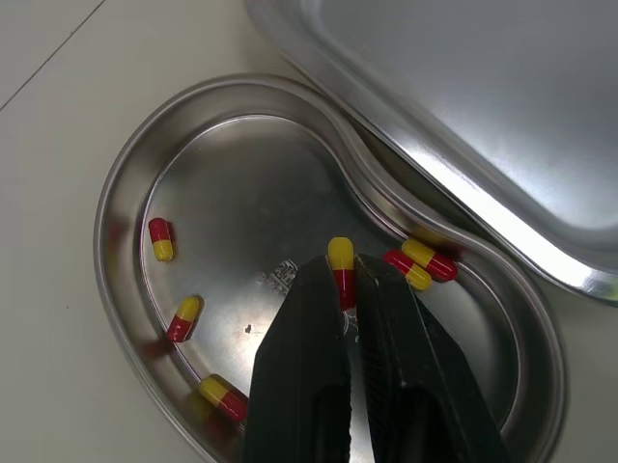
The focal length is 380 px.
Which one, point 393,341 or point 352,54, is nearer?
point 393,341

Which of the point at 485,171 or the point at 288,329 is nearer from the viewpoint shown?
the point at 288,329

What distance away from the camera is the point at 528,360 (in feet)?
0.41

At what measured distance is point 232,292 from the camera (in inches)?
6.13

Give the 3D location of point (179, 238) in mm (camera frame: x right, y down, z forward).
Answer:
(-57, 4, 161)

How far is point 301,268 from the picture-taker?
0.288 ft

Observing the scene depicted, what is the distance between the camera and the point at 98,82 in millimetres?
184

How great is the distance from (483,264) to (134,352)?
132 millimetres

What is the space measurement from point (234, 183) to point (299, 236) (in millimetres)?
36

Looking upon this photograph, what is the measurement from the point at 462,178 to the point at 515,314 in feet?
0.17

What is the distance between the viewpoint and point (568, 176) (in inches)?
5.77

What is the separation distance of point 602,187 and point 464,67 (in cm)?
7.2

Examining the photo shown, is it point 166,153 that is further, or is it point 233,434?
point 166,153

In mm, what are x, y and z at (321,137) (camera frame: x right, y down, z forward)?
(3, -37, 154)

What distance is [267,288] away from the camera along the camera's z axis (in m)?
0.15

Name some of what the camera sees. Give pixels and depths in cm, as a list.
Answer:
- red-yellow capsule (340, 256): 10.5 cm

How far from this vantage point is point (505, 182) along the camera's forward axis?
0.491ft

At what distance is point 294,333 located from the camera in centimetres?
6.8
